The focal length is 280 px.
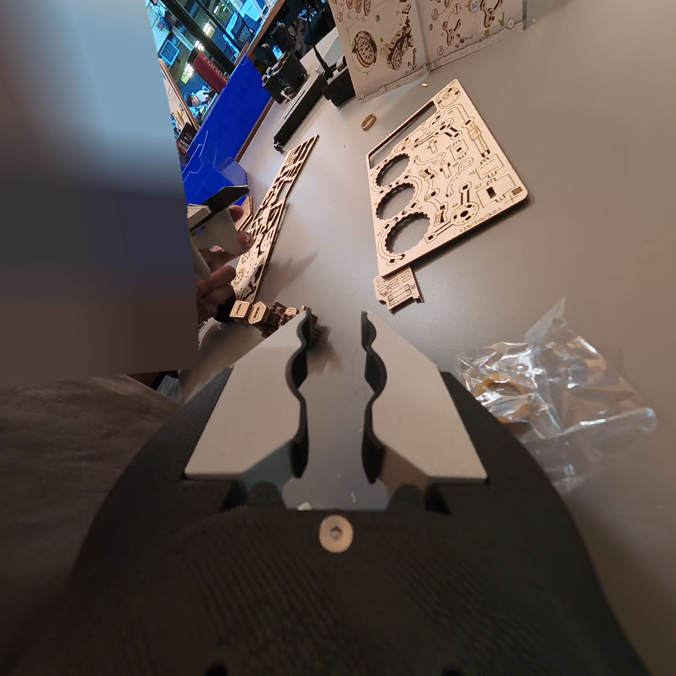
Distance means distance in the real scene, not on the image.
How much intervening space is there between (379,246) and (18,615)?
1.019 ft

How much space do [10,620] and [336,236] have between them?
13.02 inches

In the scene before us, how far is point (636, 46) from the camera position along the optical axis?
13.9 centimetres

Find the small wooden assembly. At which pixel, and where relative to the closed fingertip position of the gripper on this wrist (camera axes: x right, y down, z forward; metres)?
(267, 316), offset (-0.054, -0.002, 0.064)

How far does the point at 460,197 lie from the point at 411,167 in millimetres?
69

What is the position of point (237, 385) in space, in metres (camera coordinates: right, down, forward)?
(-0.031, 0.014, 0.087)

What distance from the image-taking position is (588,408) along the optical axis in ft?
0.300

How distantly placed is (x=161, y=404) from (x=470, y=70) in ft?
1.433

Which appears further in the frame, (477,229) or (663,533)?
(477,229)

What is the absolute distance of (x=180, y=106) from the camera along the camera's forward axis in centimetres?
106.5

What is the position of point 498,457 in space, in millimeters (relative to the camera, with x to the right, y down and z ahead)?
(38, 28, 67)

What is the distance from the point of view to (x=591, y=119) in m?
0.141

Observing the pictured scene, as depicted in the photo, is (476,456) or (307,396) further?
(307,396)

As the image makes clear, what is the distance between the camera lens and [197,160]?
647mm

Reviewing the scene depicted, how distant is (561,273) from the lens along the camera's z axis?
0.123 m

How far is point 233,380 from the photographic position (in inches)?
3.49

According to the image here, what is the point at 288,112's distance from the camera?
525 millimetres

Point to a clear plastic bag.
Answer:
[548, 384]

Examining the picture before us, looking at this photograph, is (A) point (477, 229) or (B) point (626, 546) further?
(A) point (477, 229)
